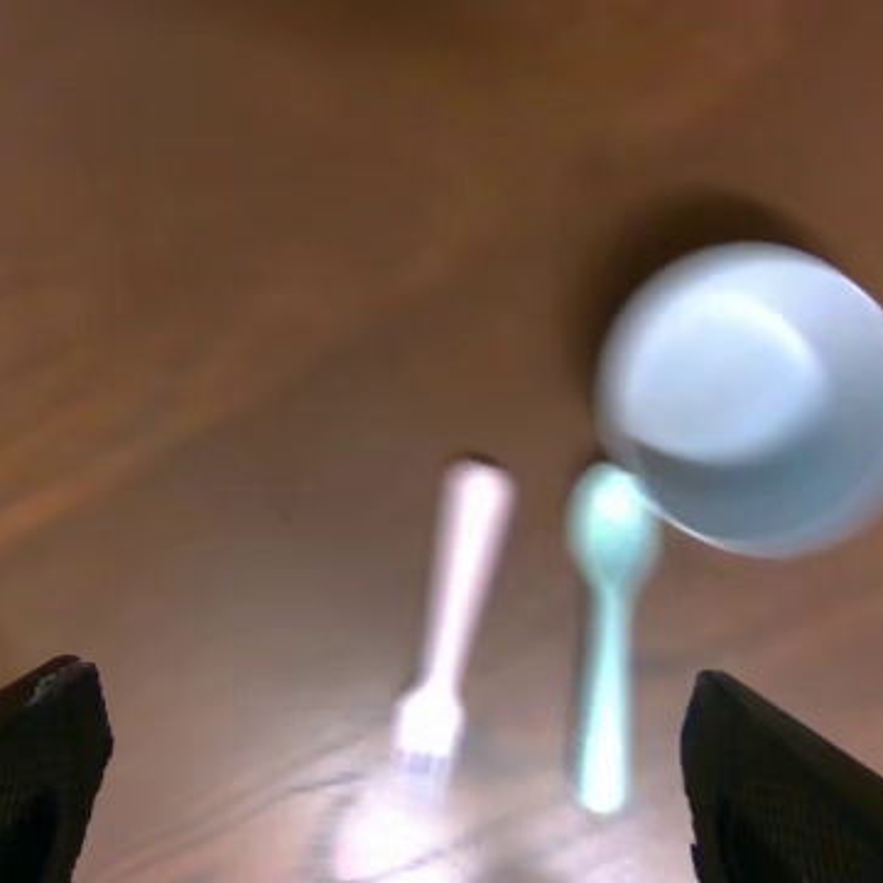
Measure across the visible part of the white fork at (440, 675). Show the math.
True span ≈ 15.8 cm
Edge pixels: (417, 790), (484, 463)
Span in the image = √((484 − 417)² + (790 − 463)²) = 334 px
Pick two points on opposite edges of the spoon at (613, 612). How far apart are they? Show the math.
True span ≈ 16.2 cm
Edge pixels: (613, 464), (613, 813)
Span in the image = 813 − 464 = 349 px
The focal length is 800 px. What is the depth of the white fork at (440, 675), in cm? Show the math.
Distance = focal length × true span / span in the image = 800 × 15.8 / 334 = 37.8 cm
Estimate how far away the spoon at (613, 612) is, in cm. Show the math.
Distance = focal length × true span / span in the image = 800 × 16.2 / 349 = 37.1 cm
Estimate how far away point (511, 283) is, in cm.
36.3
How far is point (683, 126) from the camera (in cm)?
35.7
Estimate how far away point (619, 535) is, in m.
0.36
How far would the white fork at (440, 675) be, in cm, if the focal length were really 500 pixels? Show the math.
Distance = focal length × true span / span in the image = 500 × 15.8 / 334 = 23.7 cm
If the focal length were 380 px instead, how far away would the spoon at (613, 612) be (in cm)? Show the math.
Distance = focal length × true span / span in the image = 380 × 16.2 / 349 = 17.6 cm
